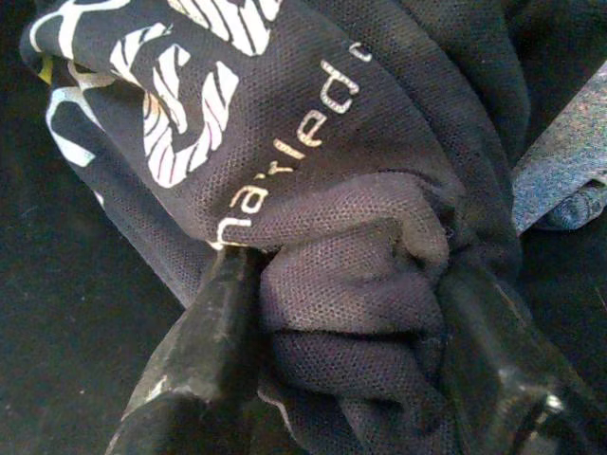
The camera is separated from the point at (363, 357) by 2.8 inches.
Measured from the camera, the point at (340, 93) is 2.8 inches away.
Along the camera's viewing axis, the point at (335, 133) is 2.9 inches out.
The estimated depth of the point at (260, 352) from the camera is 2.8 inches.
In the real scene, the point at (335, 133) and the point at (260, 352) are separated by 1.7 inches, point to point.
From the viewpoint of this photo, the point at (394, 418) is 2.9 inches away.
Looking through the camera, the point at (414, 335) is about 2.9 inches away.
